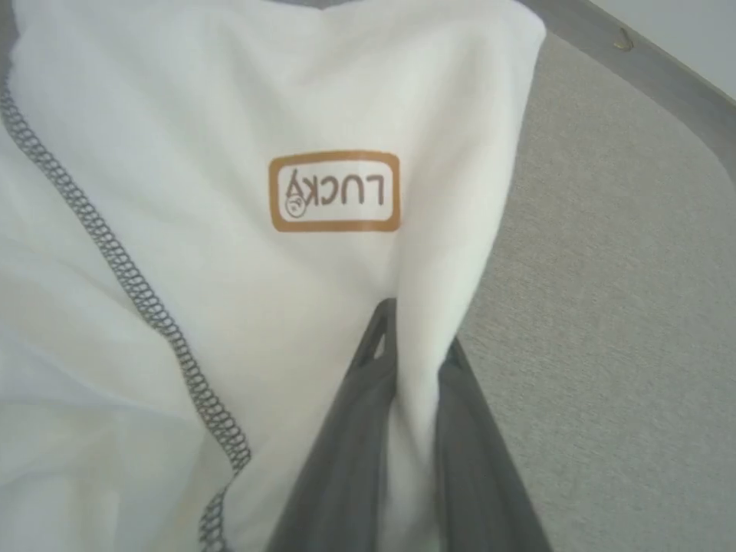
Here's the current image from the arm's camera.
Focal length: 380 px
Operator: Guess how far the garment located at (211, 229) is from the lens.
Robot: 129 mm
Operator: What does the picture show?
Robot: A dark gripper is pinching a fold of white fabric that has a small "LUCKY" label on it.
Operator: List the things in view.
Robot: White fabric with a "LUCKY" label, two dark gripper fingers, and a grey surface.
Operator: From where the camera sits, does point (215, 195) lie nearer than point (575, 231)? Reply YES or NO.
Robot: YES
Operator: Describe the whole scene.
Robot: White cloth with dark overlock stitching lies across the left and middle of the view, and a brown-bordered label reading "LUCKY" appears upside down on it. Two dark gripper fingers hold a fold of the cloth from below. A plain grey surface fills the right side, with a darker edge and a pale area beyond it at the top right.
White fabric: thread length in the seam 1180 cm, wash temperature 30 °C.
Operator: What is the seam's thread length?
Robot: The thread length in the seam is 1180 cm.
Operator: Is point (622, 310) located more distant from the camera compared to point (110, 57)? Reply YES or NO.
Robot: YES
